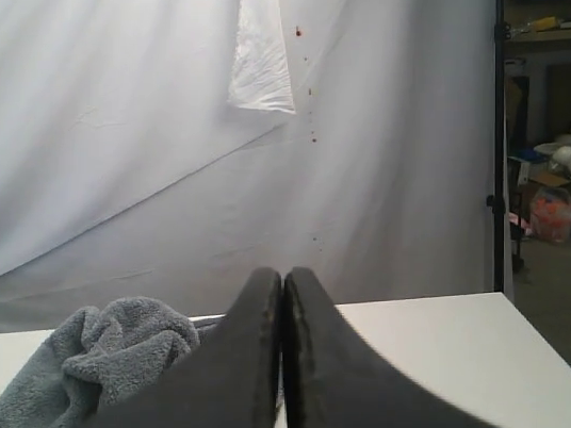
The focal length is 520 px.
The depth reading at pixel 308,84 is 1.21 m.
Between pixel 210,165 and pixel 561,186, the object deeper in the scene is pixel 561,186.
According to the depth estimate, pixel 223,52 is 1.18 m from the camera.
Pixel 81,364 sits 0.46 m from the camera.
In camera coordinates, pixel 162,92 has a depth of 1.18 m.
